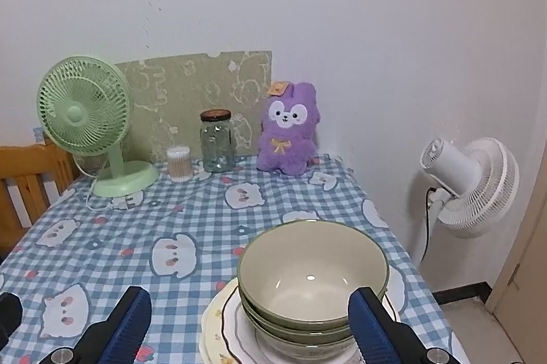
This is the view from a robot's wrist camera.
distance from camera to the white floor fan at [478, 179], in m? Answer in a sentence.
The white floor fan at [478, 179] has a depth from the camera of 0.652 m.
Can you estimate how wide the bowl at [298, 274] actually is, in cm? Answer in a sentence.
Side to side, the width of the bowl at [298, 274] is about 12.4 cm.
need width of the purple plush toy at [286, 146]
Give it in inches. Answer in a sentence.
The purple plush toy at [286, 146] is approximately 4.8 in in width.
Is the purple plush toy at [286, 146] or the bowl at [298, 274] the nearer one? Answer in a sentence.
Of the bowl at [298, 274] and the purple plush toy at [286, 146], the one nearer the lens is the bowl.
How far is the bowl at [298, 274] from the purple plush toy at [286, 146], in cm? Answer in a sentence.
The bowl at [298, 274] and the purple plush toy at [286, 146] sit about 45.8 cm from each other.
